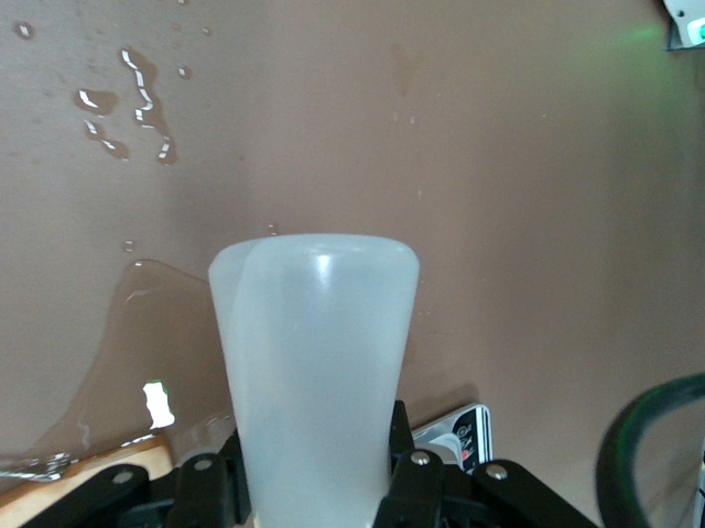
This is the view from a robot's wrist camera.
Q1. Check which of the bottle at (315,374) and point (668,360) is farther from the camera.
A1. Point (668,360) is deeper.

Q2. What is the direct line distance between the bottle at (315,374) and point (291,160)?
A2. The distance is about 24.1 centimetres.

Q3. Compute the depth of point (426,373) in camera coordinates.
A3. Close to 42.9 centimetres.

